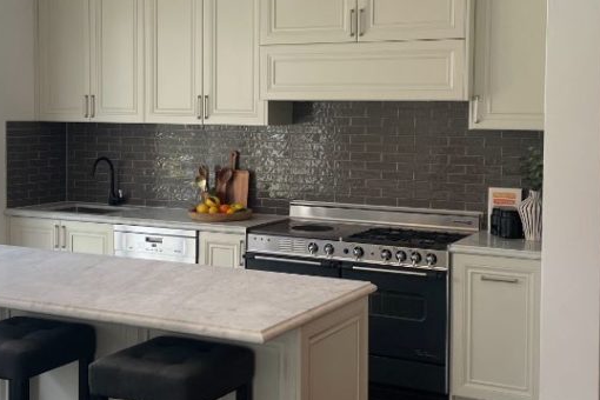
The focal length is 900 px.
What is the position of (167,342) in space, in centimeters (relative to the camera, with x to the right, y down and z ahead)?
(-43, 46, 295)

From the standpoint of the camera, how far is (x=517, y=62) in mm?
4436

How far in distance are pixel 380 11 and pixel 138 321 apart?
2530 mm

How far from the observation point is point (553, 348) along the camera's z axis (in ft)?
13.3

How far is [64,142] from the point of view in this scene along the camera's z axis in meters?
6.15

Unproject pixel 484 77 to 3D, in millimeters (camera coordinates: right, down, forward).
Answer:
(919, -616, 4520)

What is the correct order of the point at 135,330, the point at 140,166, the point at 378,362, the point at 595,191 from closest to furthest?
1. the point at 135,330
2. the point at 595,191
3. the point at 378,362
4. the point at 140,166

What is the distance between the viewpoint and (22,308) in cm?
292

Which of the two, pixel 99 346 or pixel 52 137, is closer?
pixel 99 346

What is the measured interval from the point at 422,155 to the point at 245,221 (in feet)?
3.55

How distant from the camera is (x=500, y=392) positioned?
438cm

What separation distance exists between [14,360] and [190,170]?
2.95 meters

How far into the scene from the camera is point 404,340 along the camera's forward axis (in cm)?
453

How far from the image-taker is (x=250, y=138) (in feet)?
18.2

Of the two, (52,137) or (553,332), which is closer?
(553,332)

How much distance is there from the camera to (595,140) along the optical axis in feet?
12.6

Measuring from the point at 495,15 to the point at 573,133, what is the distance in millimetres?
870

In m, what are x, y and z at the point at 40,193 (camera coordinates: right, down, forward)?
(-1.73, -0.04, 5.97)

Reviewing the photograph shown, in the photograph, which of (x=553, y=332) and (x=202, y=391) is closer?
(x=202, y=391)

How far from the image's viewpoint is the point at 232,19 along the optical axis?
16.8ft

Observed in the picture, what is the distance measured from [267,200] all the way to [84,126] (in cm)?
150

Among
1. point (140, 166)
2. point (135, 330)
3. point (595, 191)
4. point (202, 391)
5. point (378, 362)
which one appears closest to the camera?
point (202, 391)

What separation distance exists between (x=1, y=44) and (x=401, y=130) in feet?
8.27
